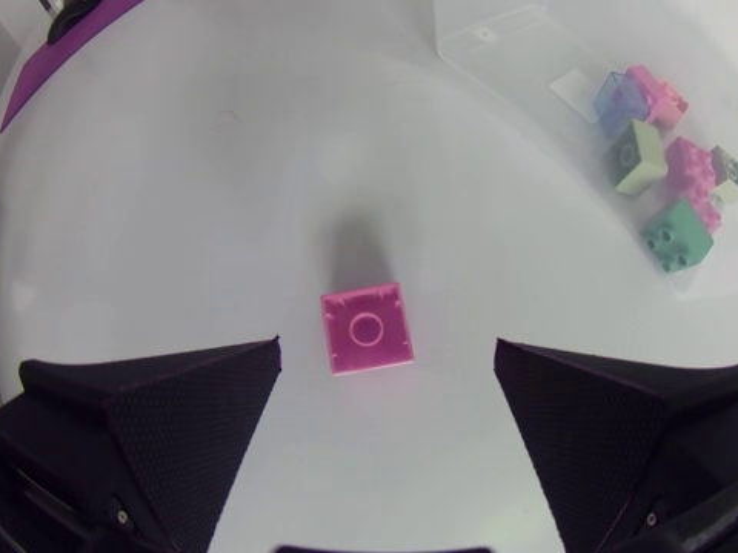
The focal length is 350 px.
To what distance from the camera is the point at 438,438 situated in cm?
14.0

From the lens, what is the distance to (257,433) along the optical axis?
5.72 inches

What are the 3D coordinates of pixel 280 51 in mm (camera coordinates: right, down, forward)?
(-65, -158, 205)

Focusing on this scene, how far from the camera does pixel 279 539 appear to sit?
5.15 inches

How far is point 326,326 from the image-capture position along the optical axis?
134 millimetres

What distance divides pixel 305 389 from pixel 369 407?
0.030m

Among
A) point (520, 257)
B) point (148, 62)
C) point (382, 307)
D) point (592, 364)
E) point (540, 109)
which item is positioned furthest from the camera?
point (148, 62)

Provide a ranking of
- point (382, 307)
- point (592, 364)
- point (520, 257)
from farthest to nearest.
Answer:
point (520, 257) > point (382, 307) > point (592, 364)

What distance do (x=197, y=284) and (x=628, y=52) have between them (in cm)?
36.9

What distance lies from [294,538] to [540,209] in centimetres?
20.6

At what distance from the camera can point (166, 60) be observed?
0.218 meters

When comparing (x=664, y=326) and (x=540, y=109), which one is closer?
(x=664, y=326)

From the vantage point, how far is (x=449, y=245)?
6.36 inches

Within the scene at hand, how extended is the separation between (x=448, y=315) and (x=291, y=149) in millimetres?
121

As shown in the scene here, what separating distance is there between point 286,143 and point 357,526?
0.200 m

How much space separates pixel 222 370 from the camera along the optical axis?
2.83 inches

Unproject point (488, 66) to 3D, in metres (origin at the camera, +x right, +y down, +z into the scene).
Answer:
(0.076, -0.137, 0.189)

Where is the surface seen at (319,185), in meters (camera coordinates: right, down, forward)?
(-0.026, -0.047, 0.174)

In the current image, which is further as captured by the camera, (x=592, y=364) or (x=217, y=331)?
(x=217, y=331)

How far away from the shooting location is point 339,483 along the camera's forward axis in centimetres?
13.8

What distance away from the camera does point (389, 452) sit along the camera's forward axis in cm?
14.0

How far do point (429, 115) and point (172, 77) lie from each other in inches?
7.98

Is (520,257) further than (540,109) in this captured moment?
No
